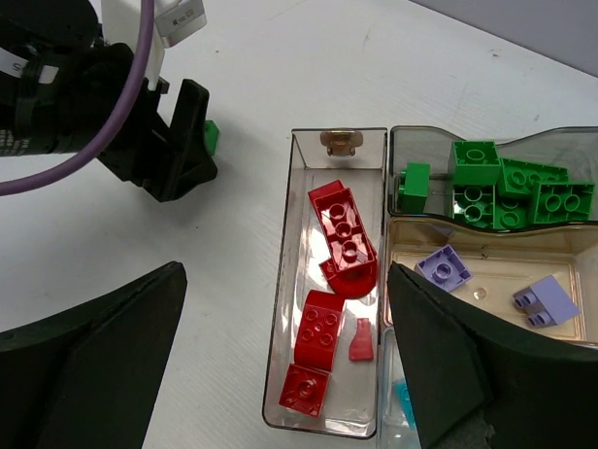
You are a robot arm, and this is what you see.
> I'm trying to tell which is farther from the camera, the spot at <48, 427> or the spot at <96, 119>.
spot at <96, 119>
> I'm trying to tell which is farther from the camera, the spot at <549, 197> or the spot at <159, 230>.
spot at <159, 230>
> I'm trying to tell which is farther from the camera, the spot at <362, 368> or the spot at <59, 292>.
spot at <59, 292>
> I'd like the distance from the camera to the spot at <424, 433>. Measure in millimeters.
106
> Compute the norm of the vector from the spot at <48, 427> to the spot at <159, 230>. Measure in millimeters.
328
